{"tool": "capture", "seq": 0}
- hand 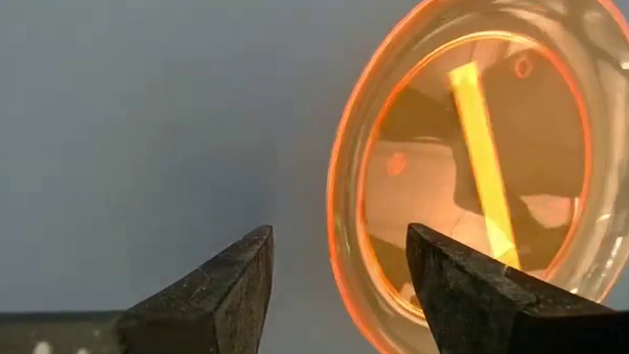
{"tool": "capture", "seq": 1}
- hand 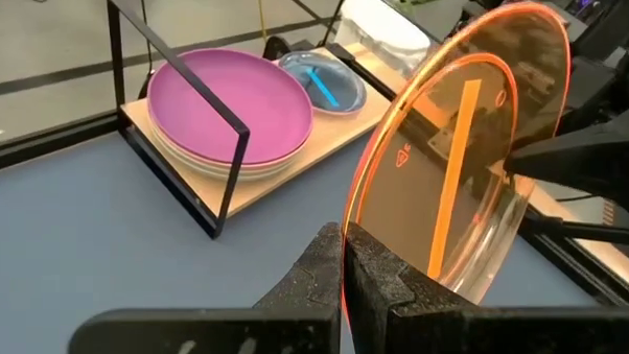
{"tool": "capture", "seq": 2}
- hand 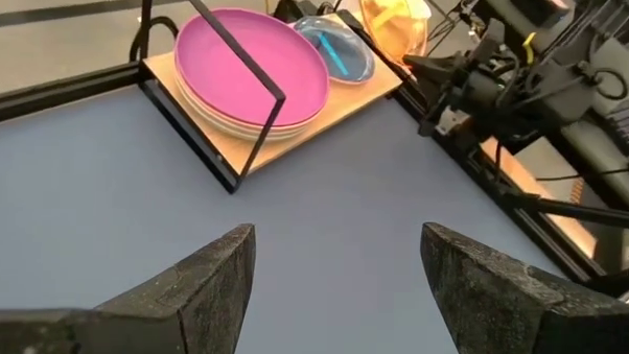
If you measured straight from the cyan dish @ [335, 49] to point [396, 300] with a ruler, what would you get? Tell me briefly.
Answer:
Roughly 16.7 inches in a straight line.
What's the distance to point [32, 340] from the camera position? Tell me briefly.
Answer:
Roughly 1.4 inches.
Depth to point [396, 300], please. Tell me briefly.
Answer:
Depth: 17.7 inches.
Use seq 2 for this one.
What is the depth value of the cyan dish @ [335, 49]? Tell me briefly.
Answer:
Somewhere near 23.7 inches.
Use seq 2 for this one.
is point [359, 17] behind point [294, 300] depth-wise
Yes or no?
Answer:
yes
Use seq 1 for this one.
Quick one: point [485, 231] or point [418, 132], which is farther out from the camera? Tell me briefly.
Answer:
Farther: point [485, 231]
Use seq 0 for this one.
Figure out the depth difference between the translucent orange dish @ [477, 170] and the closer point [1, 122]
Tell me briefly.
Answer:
About 2.0 inches.
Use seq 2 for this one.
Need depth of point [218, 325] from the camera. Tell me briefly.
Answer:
About 2.9 inches from the camera.
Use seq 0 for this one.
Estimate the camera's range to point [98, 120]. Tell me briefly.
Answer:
Somewhere near 3.8 inches.
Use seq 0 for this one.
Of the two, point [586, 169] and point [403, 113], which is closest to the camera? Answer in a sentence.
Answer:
Point [403, 113] is closer.
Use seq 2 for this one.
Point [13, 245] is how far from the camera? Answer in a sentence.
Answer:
It's roughly 12.2 inches from the lens.
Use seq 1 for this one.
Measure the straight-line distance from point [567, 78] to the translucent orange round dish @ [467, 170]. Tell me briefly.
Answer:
About 2.5 inches apart.
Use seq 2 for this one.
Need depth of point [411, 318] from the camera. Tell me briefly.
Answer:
Approximately 17.5 inches.
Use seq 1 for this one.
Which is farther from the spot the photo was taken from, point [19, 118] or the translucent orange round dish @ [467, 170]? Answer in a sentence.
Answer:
The farther one is point [19, 118].
